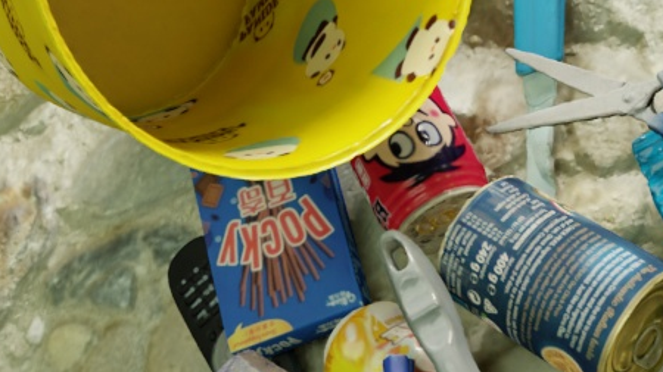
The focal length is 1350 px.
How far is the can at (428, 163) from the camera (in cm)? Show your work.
Edge pixels: (378, 222), (471, 142)
Real size ≈ 6.9 cm
Size in pixels = √((471 - 378)² + (222 - 142)²) = 123 px
Depth = focal length × real size / size in pixels = 1350 × 6.9 / 123 = 75.7 cm
